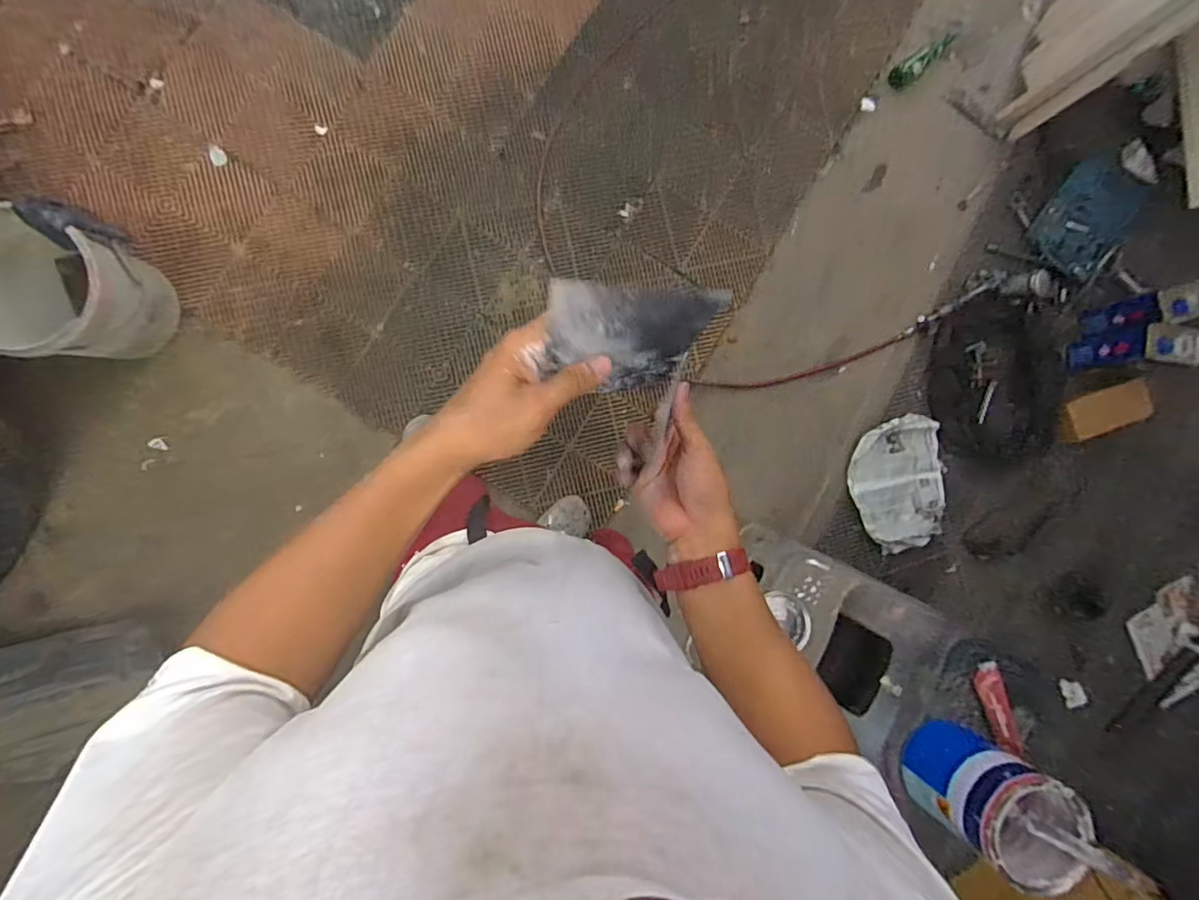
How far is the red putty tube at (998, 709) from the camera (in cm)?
99.1
